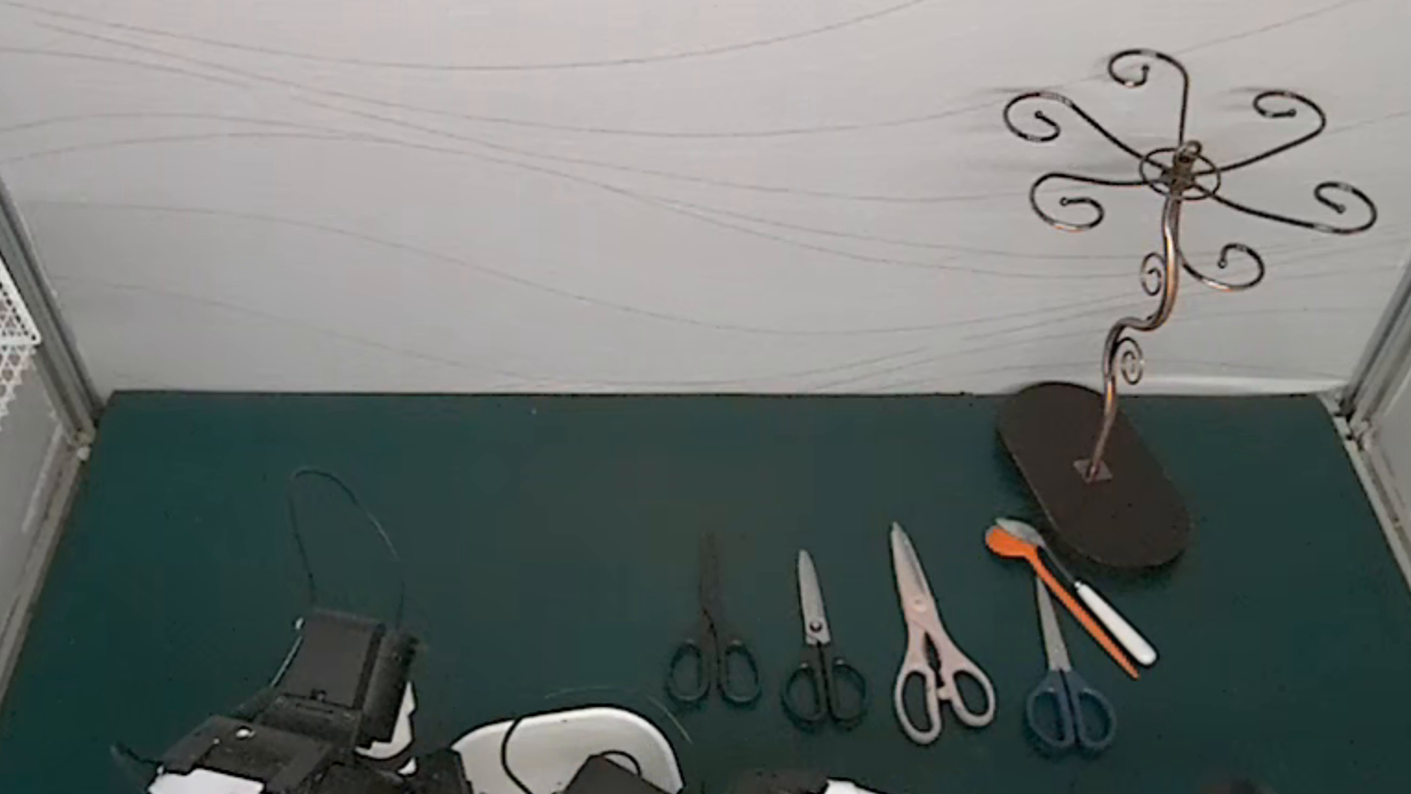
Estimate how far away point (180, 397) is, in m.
1.258
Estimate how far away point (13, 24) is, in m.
0.982
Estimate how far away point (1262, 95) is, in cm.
97.6
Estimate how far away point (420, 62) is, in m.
1.000
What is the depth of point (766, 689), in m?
1.054
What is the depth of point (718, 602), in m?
1.111
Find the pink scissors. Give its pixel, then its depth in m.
(940, 682), 1.043 m
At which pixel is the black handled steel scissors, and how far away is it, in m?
(827, 687), 1.038 m
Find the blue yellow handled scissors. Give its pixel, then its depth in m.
(1064, 709), 1.026 m
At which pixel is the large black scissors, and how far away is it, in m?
(720, 663), 1.060 m
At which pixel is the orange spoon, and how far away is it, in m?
(999, 541), 1.138 m
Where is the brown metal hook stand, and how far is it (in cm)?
(1095, 465), 116.0 cm
